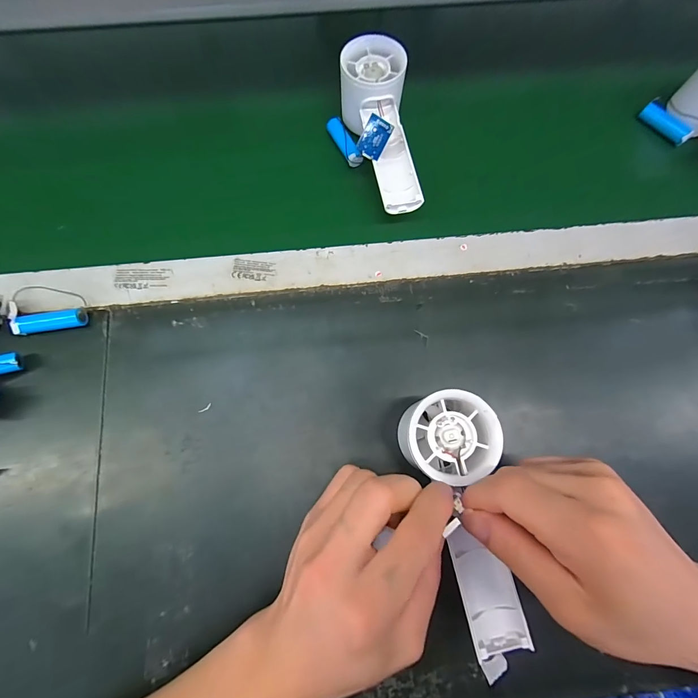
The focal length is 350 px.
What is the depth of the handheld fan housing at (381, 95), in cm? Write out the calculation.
Opposite edges: (370, 33), (390, 214)
Actual size ~ 16.1 cm
Size in the image = sqrt((390 - 370)**2 + (214 - 33)**2) = 182 px
Depth = focal length * actual size / size in the image = 350 * 16.1 / 182 = 31.0 cm
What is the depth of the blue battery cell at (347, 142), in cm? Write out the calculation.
Opposite edges: (330, 119), (358, 166)
Actual size ~ 5.2 cm
Size in the image = sqrt((358 - 330)**2 + (166 - 119)**2) = 55 px
Depth = focal length * actual size / size in the image = 350 * 5.2 / 55 = 33.1 cm
